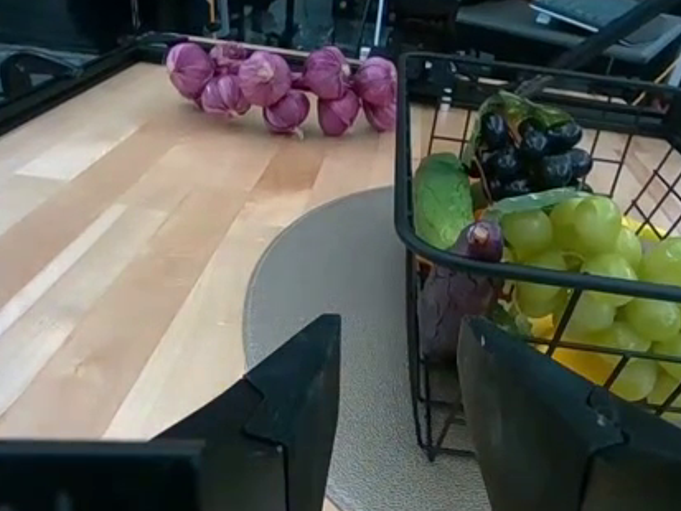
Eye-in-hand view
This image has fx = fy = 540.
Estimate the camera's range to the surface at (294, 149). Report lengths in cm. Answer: about 54.7 centimeters
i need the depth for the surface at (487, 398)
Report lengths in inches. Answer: about 3.4 inches
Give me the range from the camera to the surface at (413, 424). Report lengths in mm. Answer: about 275 millimeters
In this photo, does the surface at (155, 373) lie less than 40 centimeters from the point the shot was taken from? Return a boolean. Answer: true
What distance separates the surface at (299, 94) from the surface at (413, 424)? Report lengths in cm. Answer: about 35.9 centimeters
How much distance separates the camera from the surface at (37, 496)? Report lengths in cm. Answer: about 3.6 centimeters
